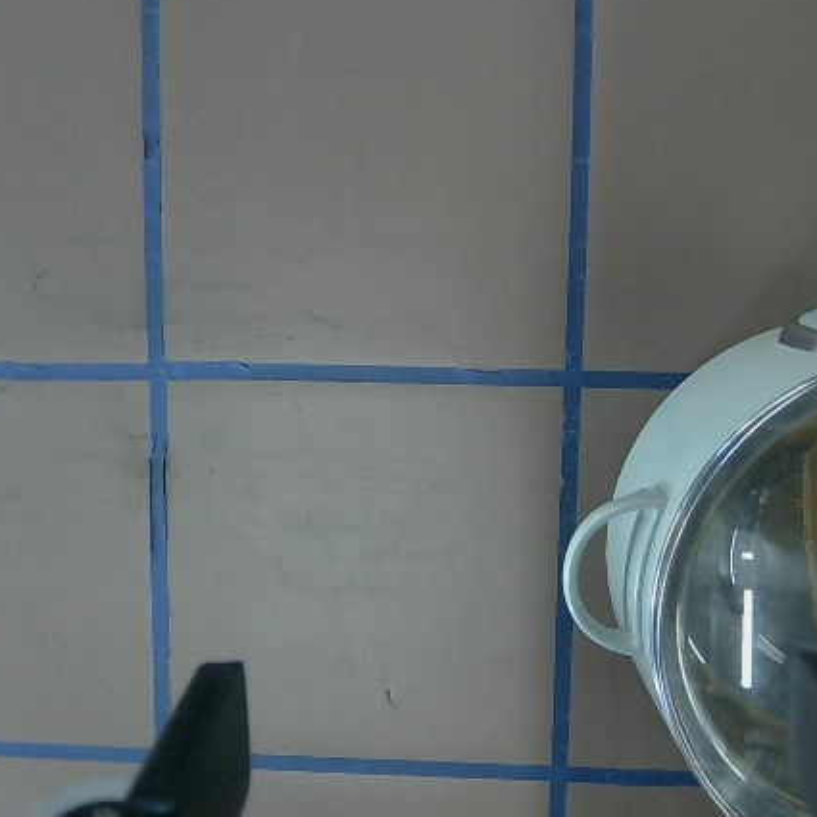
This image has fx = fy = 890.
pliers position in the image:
Not in this picture.
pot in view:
Yes.
